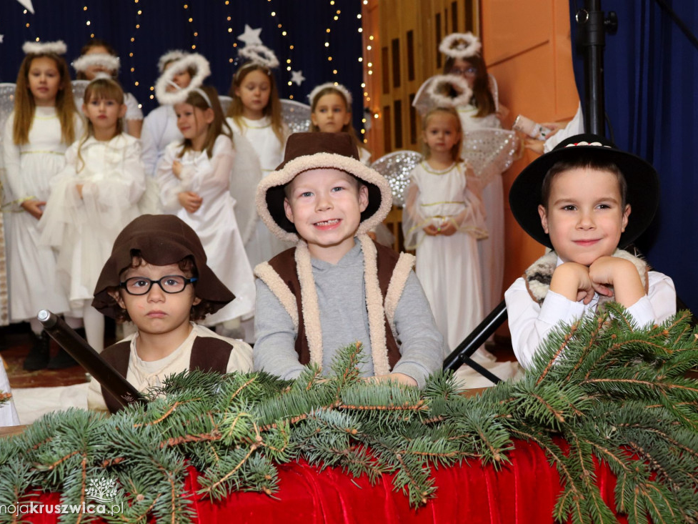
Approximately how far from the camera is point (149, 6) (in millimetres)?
6611

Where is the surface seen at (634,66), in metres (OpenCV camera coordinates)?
(0.96, -0.66, 2.53)

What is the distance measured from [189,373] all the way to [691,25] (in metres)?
1.95

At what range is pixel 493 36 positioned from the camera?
5.86 m

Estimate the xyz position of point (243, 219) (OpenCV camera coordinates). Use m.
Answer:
(-0.76, -0.31, 5.41)

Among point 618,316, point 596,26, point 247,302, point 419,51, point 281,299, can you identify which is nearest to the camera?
point 618,316

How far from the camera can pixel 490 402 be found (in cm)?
89

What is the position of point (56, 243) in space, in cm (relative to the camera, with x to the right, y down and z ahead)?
(-185, -12, 480)

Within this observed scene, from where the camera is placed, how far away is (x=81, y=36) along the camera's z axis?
257 inches

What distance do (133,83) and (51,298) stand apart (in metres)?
2.41

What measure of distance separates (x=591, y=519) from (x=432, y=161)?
4.47 meters

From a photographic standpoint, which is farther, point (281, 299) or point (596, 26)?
point (596, 26)

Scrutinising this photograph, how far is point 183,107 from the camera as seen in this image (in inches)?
203

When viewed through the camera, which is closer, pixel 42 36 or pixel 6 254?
pixel 6 254

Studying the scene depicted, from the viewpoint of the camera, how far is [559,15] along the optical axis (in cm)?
491

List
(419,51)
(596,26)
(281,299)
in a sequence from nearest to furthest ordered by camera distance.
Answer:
(281,299), (596,26), (419,51)

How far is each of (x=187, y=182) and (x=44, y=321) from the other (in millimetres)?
4255

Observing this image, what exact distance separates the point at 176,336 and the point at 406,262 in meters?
0.63

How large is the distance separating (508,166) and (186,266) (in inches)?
155

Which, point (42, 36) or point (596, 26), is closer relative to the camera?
point (596, 26)

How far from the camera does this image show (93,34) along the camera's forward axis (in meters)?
6.53

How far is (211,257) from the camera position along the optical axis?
16.2ft

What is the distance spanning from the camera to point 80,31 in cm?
651
